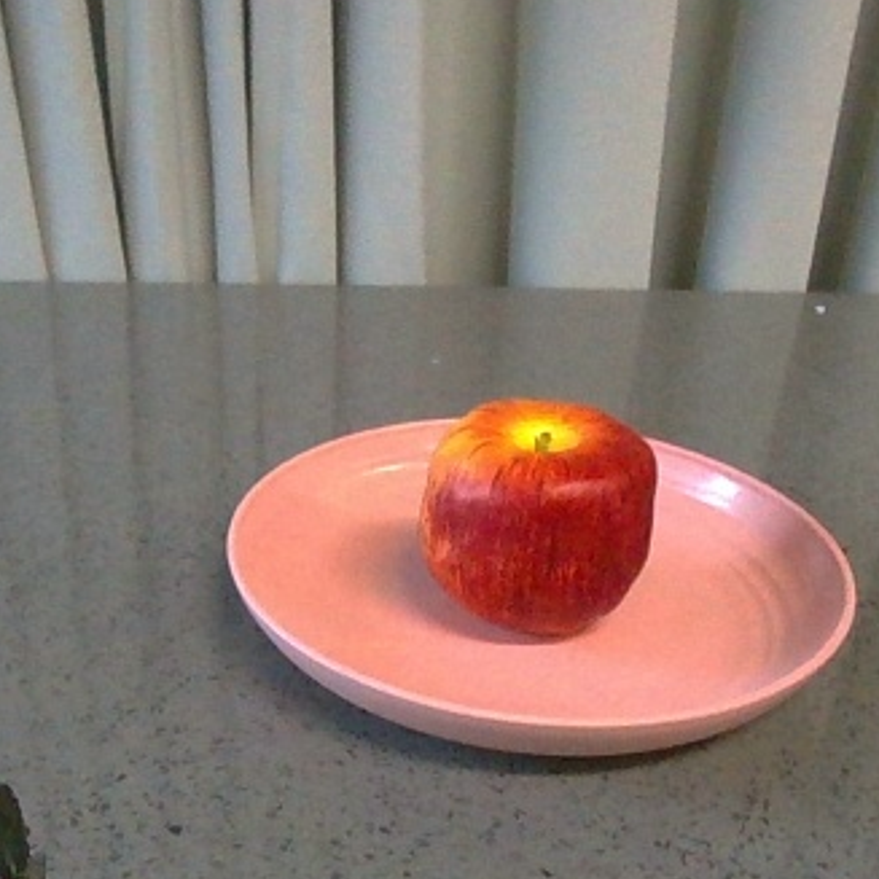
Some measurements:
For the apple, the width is 0.066 m.
